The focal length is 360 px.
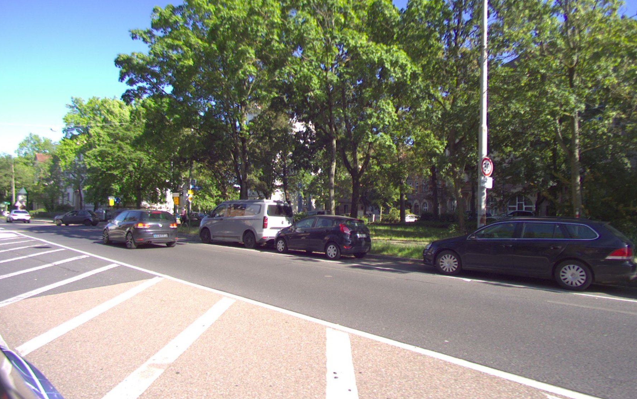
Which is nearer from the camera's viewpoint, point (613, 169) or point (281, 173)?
point (613, 169)

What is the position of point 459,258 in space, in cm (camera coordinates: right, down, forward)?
(349, 143, 883)

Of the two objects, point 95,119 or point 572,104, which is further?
point 95,119

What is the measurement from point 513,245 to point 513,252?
16 centimetres

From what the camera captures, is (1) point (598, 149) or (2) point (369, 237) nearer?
(2) point (369, 237)

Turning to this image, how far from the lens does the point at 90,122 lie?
47.7 meters

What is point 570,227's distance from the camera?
753 centimetres

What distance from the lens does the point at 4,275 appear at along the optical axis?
748 centimetres

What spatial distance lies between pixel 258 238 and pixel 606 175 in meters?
13.6

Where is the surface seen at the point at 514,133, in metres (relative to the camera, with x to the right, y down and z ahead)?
(9.19, -3.00, 16.74)

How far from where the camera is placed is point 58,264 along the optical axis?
8.82 meters

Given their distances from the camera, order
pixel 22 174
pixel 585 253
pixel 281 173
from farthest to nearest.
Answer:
pixel 22 174 > pixel 281 173 > pixel 585 253

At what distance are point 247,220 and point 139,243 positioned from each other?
410 cm

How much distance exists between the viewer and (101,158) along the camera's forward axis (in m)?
37.6

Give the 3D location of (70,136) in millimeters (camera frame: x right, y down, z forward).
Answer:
(-37136, -9090, 52846)

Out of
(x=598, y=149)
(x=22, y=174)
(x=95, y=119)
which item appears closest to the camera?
(x=598, y=149)

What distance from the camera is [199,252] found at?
471 inches

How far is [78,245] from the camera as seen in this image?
45.0 feet

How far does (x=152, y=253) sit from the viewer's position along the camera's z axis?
462 inches

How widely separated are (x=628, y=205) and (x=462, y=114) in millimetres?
6725

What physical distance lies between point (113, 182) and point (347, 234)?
37.8 m

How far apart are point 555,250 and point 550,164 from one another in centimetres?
1049

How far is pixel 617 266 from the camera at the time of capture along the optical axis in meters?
6.94
